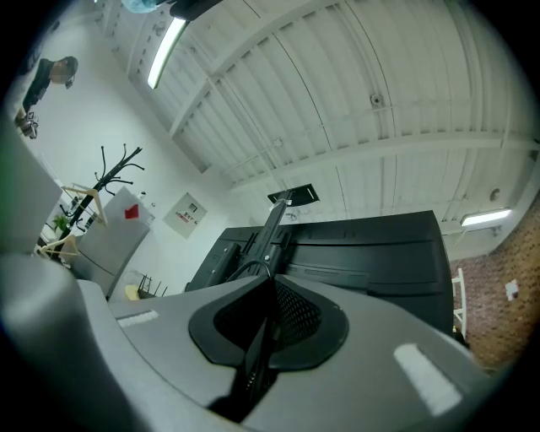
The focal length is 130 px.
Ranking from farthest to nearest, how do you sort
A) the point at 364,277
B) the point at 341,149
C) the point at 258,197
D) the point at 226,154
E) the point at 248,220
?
the point at 248,220 → the point at 258,197 → the point at 226,154 → the point at 341,149 → the point at 364,277

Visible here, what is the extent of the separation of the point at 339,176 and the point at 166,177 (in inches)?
98.91

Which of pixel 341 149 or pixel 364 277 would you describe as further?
pixel 341 149

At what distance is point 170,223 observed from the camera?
1533 millimetres

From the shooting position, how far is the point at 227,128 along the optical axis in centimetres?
153.4

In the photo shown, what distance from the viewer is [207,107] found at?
1.329 metres

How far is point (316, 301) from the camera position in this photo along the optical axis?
6.4 centimetres

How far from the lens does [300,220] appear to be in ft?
8.377

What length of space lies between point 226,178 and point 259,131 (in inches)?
48.28

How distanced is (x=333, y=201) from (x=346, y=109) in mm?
1282

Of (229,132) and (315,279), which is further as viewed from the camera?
(229,132)

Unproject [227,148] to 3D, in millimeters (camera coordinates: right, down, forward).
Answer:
(-699, -1034, 1799)

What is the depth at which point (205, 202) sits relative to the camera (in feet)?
6.562

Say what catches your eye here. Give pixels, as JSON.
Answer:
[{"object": "cable", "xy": [253, 261]}]

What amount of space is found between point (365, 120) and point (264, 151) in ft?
4.142

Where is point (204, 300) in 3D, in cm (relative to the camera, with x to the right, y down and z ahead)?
(-4.0, 5.1, 6.1)

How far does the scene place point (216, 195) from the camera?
217.8 cm

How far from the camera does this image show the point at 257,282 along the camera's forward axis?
91 mm
